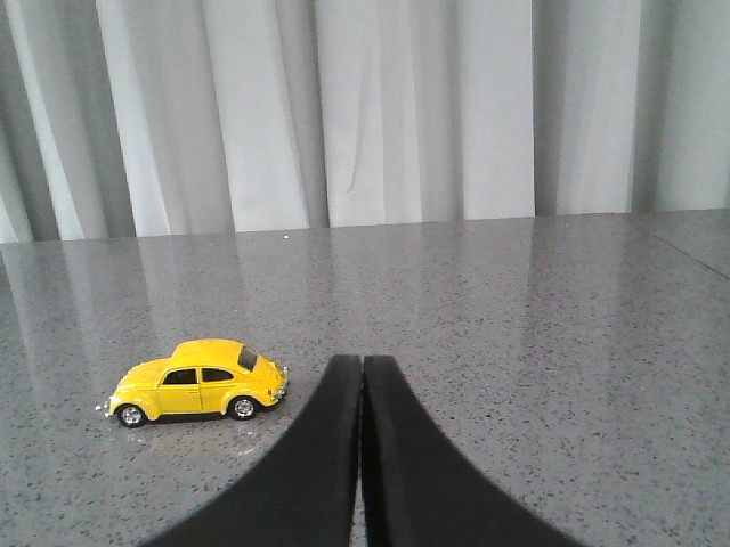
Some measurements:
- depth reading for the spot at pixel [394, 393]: 9.5 centimetres
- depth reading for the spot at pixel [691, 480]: 28.2 centimetres
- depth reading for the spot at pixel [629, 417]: 33.4 centimetres
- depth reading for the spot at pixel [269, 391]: 35.1 centimetres
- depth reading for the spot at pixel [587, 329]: 44.1 centimetres
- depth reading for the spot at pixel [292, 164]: 72.8 centimetres
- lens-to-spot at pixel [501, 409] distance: 34.6 centimetres
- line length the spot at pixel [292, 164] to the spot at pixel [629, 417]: 51.3 centimetres
